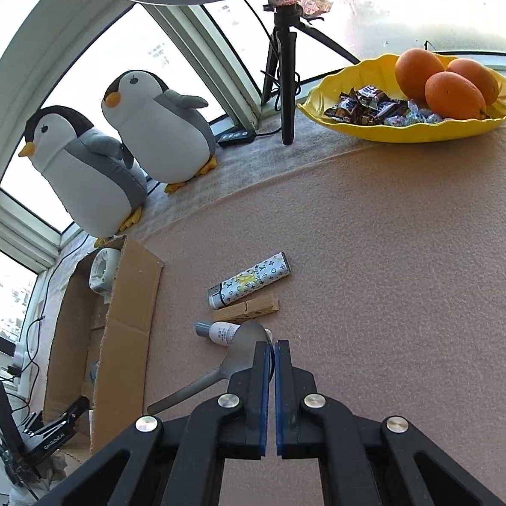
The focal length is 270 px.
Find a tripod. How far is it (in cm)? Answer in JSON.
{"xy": [285, 69], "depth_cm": 24.2}
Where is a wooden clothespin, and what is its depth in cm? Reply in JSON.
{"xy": [246, 310], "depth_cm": 21.6}
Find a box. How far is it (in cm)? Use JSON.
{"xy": [121, 325], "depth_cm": 23.1}
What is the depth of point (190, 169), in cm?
36.2
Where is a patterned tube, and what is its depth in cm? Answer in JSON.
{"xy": [249, 279], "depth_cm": 23.0}
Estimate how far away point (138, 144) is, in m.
0.32
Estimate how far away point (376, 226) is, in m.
0.21
